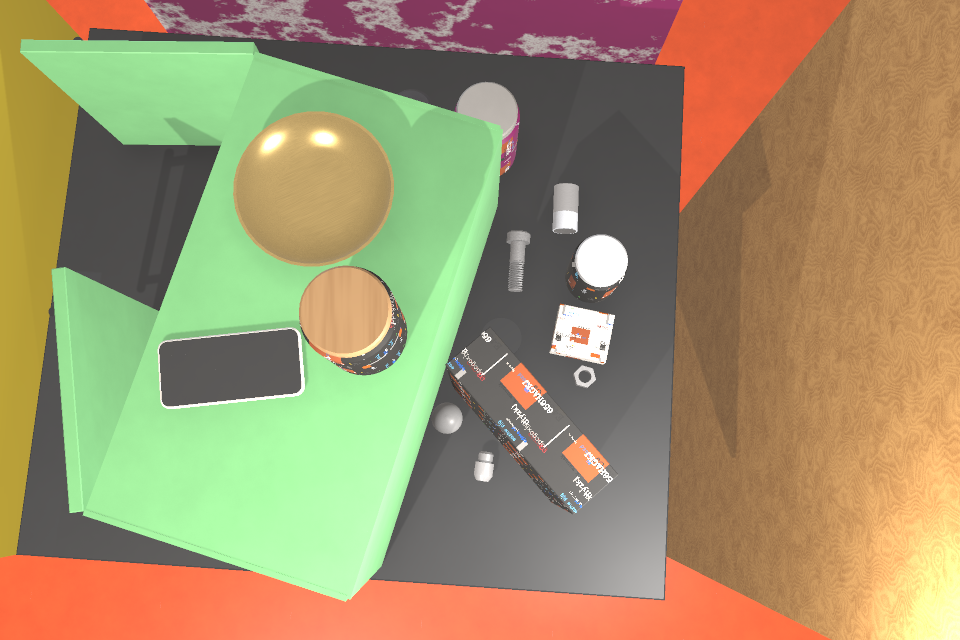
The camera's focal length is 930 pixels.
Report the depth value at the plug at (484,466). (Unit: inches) About 46.5 in
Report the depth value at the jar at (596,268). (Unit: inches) About 44.3 in
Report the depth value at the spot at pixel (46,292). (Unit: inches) About 51.3 in
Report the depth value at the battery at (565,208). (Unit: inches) About 48.2 in
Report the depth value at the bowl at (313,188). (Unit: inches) About 37.6 in
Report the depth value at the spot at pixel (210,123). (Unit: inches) About 46.6 in
